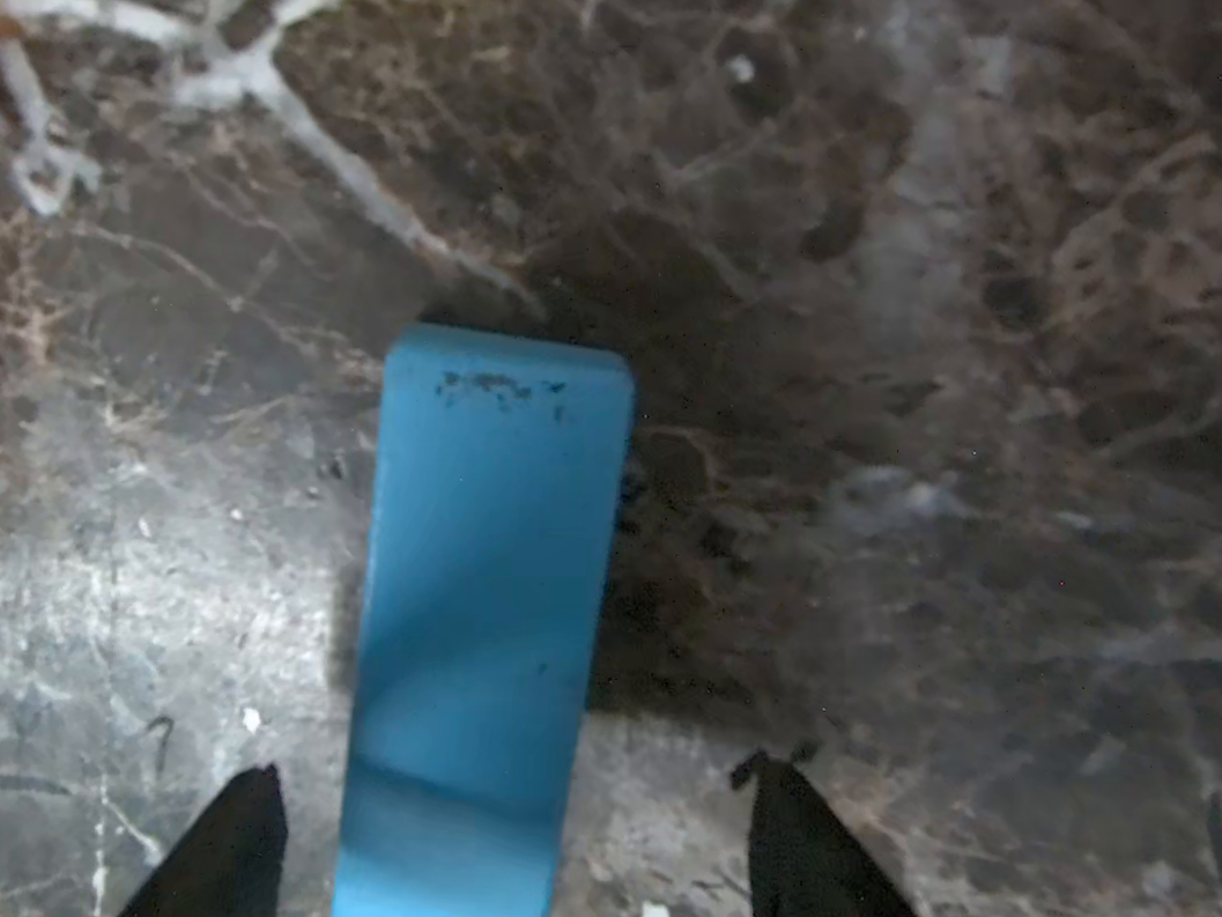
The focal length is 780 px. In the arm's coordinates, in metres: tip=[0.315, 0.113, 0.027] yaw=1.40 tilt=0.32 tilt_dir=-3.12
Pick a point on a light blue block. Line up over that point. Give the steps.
Light blue block: at (484, 613)
Where the gripper would land: (507, 796)
Error right in the picture ≈ -0.002 m
Error up in the picture ≈ 0.023 m
Picture right, in the arm's axes = (cos(yaw), sin(yaw)) = (cos(1.40), sin(1.40)) = (0.170, 0.985)
Picture up, in the arm's axes = (-sin(yaw), cos(yaw)) = (-0.985, 0.170)
Move = error right · picture right + error up · picture up = -0.002 · (0.170, 0.985) + 0.023 · (-0.985, 0.170) = (-0.023, 0.002) m
New position = tip + move = (0.315, 0.113) + (-0.023, 0.002) = (0.292, 0.115) m
Length of the move = √((-0.023)² + 0.002²) = 0.023 m
Lined up before the move (within 0.02 m)? 0.023 ≥ 0.02, so no
